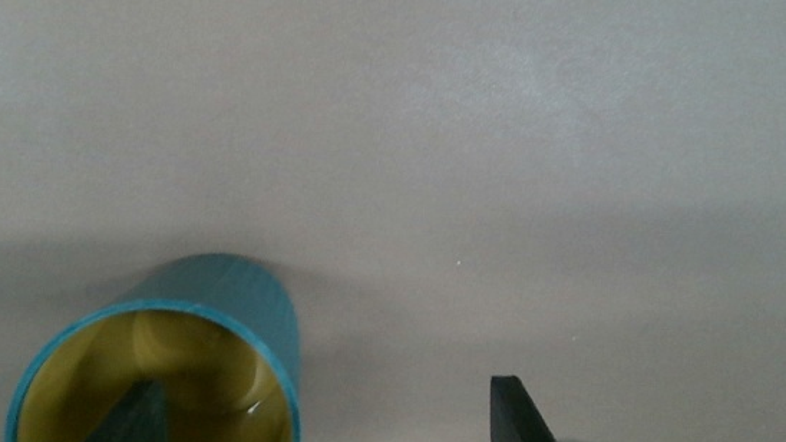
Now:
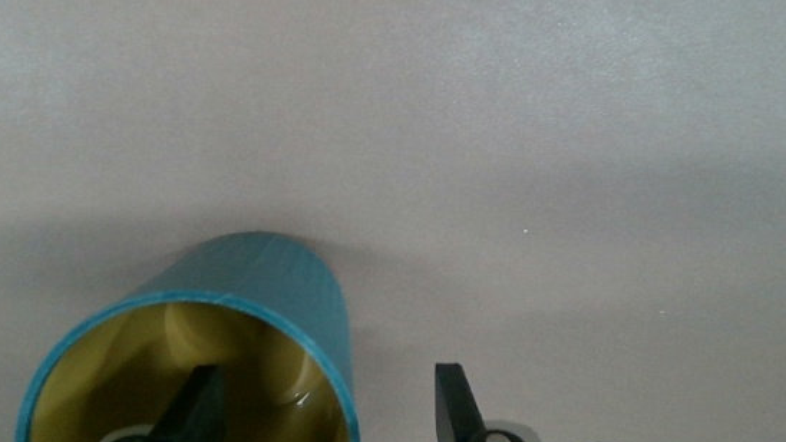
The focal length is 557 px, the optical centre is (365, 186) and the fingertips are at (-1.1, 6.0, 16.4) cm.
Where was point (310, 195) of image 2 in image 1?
[271, 223]
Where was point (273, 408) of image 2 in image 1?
[225, 416]
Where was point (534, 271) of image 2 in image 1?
[465, 298]
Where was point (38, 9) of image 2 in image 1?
[35, 46]
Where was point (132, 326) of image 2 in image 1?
[105, 334]
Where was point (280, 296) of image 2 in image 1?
[241, 309]
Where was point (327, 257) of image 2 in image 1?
[283, 279]
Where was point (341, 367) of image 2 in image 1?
[292, 376]
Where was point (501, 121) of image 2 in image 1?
[441, 166]
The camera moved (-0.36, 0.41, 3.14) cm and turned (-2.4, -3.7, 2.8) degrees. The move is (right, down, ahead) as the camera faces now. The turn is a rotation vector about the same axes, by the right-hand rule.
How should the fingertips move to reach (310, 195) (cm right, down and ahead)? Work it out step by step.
Same point in image 1: (271, 223)
Lens distortion: small
With the camera's turn undone = (271, 223) rotated by (2.4, 3.7, -2.8) degrees = (309, 203)
Shift in y = 203 - 195 = 8 px, too small to triangulate
Estimated depth: about 22.0 cm
Right of the camera = (x - centre x) * depth / focal length = (310 - 365) * 22.0 / 557 = -2.2 cm
Down from the camera = (y - centre y) * depth / focal length = (195 - 186) * 22.0 / 557 = 0.4 cm
From the fingertips = (right, down, depth) - fingertips = (-2.2, 0.4, 22.0) - (-1.1, 6.0, 16.4) = (-1.1, -5.6, 5.6) cm
Would the fingertips close on that exact spot? no
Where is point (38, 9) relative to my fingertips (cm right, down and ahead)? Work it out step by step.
Same point in image 1: (35, 46)
Lens distortion: small
With the camera's turn undone = (35, 46) rotated by (2.4, 3.7, -2.8) degrees = (72, 41)
Shift in x = 72 - 38 = 34 px
Pixels from centre = 72 - 365 = -293 px
Depth = (focal length * move right - pixels from centre * move ahead) / shift = (557 * (-0.36) - (-293) * 3.14) / 34 = (-200.52 - (-920.02)) / 34 = 719.5 / 34 = 21.2 cm
Right of the camera = (x - centre x) * depth / focal length = (38 - 365) * 21.2 / 557 = -12.4 cm
Down from the camera = (y - centre y) * depth / focal length = (9 - 186) * 21.2 / 557 = -6.7 cm
From the fingertips = (right, down, depth) - fingertips = (-12.4, -6.7, 21.2) - (-1.1, 6.0, 16.4) = (-11.3, -12.7, 4.8) cm
Would the fingertips close on that exact spot? no
